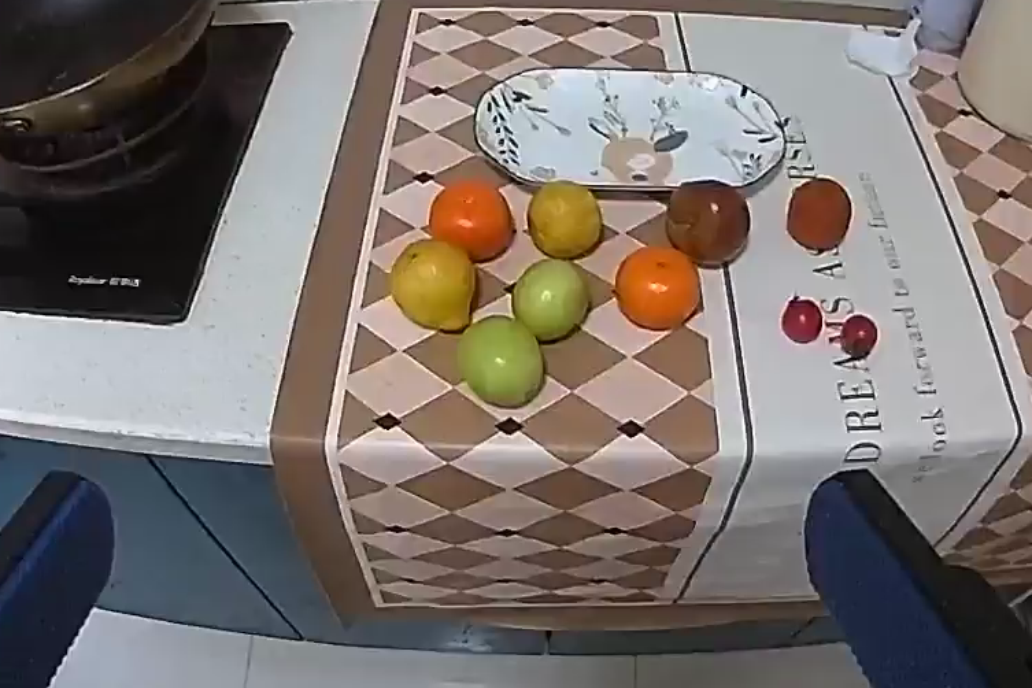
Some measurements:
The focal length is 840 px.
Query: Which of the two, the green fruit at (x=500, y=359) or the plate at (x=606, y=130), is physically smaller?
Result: green fruit
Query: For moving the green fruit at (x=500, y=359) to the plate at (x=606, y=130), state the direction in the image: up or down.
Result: up
